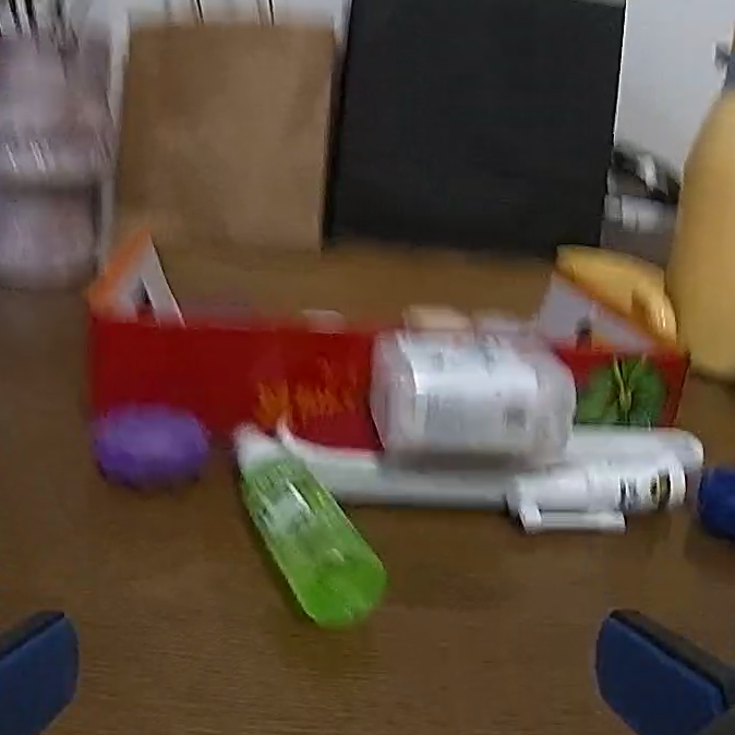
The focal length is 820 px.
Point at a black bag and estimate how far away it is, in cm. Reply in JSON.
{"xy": [476, 110], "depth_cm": 68.6}
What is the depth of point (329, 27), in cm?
70.1
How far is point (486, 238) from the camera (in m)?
0.724
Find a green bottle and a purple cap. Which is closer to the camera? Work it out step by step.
Green bottle: at (310, 535), depth ≈ 29.2 cm
Purple cap: at (148, 445), depth ≈ 36.3 cm
Depths: 29.2 < 36.3
Answer: green bottle
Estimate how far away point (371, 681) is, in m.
0.259
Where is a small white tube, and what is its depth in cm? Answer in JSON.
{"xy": [601, 497], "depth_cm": 37.0}
